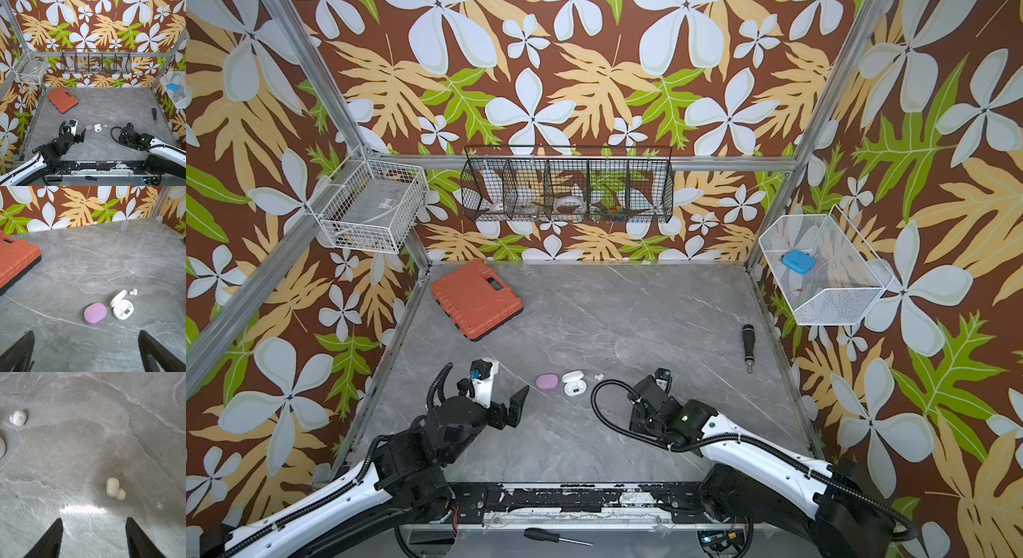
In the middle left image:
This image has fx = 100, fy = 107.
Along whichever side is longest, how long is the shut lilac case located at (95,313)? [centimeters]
6.1 centimeters.

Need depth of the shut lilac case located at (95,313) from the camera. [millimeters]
253 millimeters.

